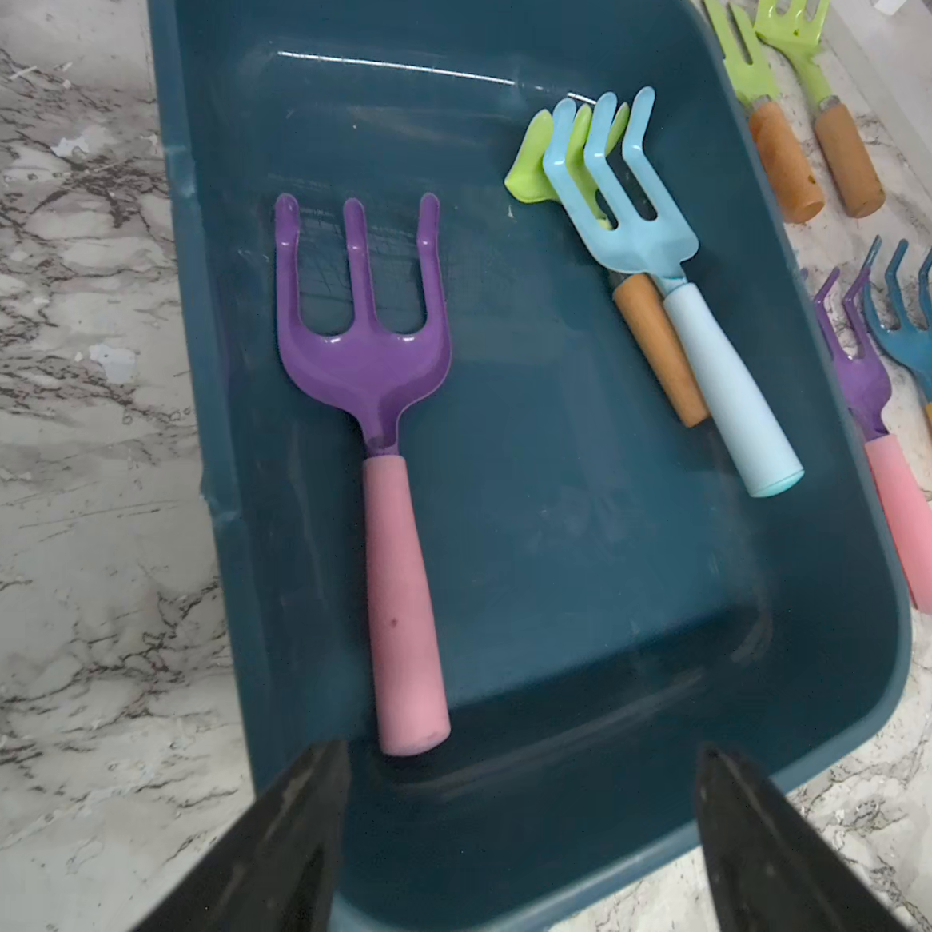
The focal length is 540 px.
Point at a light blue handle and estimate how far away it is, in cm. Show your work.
Pixel: (758, 447)
Edges: (676, 287), (781, 490)
Span in the image = sqrt((781 - 676)**2 + (490 - 287)**2) = 229 px
Real span ~ 10.4 cm
Distance from the camera = focal length * real span / span in the image = 540 * 10.4 / 229 = 24.5 cm
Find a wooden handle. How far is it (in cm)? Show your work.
Pixel: (859, 187)
Edges: (827, 110), (870, 213)
Span in the image = sqrt((870 - 827)**2 + (213 - 110)**2) = 112 px
Real span ~ 8.5 cm
Distance from the camera = focal length * real span / span in the image = 540 * 8.5 / 112 = 41.0 cm
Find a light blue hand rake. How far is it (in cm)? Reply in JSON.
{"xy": [651, 247], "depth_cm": 27.9}
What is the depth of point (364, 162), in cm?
25.6
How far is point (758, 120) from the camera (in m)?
0.375
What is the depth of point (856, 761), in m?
0.281
